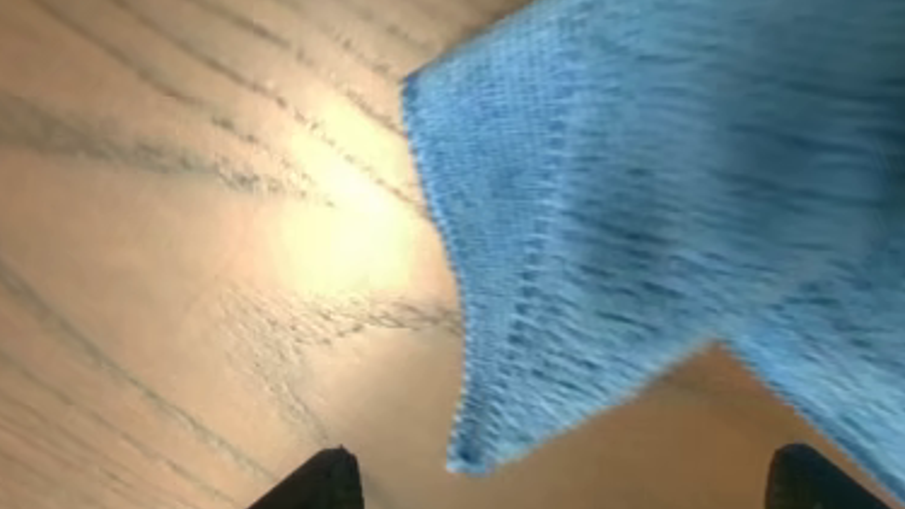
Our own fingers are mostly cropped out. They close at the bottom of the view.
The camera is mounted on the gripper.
Say the move that gets the fingers lined up with the cloth at (x=896, y=133). (in mm) Roughly is fine. 57 mm to the right; 29 mm up
With 30 mm more along my pointing direction, would I still be short of the cloth at (x=896, y=133)? yes
